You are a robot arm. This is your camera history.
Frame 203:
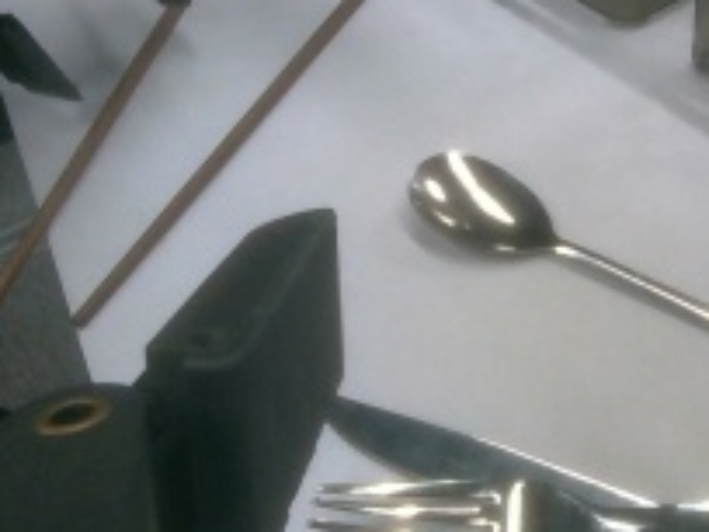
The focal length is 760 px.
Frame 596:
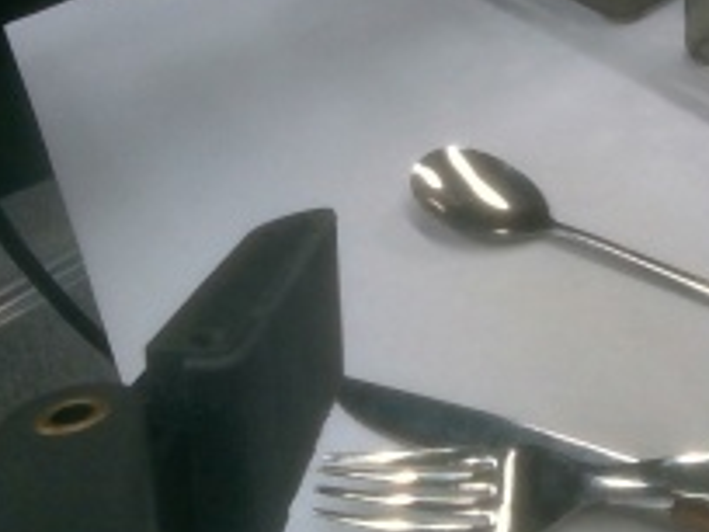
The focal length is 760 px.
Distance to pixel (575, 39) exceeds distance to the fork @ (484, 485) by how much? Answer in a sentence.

Pixel (575, 39) sits 4.8 inches further back.

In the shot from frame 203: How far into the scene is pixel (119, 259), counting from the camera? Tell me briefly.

Approximately 11.0 inches.

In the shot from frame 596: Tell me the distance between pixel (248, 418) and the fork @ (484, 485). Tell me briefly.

Somewhere around 5.2 inches.

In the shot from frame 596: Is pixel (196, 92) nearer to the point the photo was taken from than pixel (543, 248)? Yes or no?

No.

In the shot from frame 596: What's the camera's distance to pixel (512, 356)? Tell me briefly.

About 8.5 inches from the camera.

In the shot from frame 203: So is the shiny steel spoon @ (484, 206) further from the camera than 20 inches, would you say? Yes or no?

No.

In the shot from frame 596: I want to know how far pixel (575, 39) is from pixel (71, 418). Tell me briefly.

roughly 11.4 inches

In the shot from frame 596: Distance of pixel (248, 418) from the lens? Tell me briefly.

Roughly 2.9 inches.

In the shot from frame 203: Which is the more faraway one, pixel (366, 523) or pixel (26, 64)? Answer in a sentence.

My answer is pixel (26, 64).

